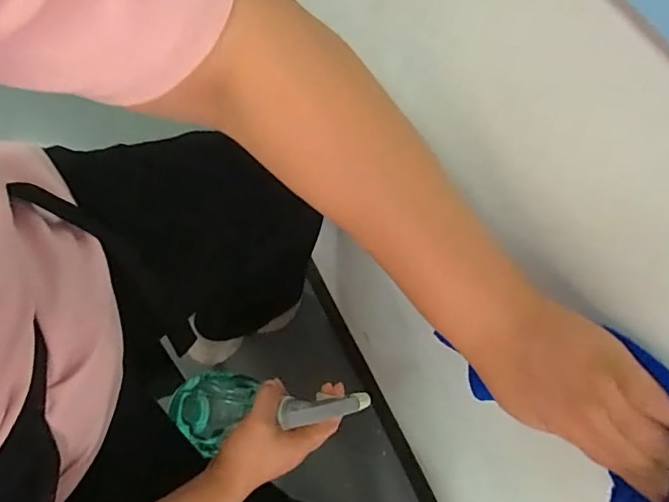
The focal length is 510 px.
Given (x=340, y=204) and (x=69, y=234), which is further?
(x=69, y=234)

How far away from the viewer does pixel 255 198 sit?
24.27 inches

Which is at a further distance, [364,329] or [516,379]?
[364,329]

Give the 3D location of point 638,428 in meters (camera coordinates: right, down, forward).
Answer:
(0.163, 0.095, 0.275)

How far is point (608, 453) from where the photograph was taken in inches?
11.60

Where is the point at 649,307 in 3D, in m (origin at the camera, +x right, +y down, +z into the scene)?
(0.170, 0.030, 0.277)

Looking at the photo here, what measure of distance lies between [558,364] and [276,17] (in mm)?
237

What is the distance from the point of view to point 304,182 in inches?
11.66

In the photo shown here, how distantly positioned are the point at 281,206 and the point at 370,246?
1.097 feet

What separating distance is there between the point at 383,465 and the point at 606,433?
0.783m

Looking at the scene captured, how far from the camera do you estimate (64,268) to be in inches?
16.26

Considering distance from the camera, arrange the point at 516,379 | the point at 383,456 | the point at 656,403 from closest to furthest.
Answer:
the point at 656,403
the point at 516,379
the point at 383,456

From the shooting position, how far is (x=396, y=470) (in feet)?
3.282

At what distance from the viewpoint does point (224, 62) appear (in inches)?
9.73

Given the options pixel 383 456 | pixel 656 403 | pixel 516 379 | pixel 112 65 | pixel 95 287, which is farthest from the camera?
pixel 383 456

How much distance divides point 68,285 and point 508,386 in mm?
336

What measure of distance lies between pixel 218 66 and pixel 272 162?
2.48 inches

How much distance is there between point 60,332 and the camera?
0.387 m

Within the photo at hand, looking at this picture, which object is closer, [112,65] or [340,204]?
[112,65]

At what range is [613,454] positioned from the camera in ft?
0.957

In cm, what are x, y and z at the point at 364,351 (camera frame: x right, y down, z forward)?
(5.4, 17.9, 91.9)

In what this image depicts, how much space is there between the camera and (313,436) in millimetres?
473

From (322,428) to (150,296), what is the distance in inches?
8.73
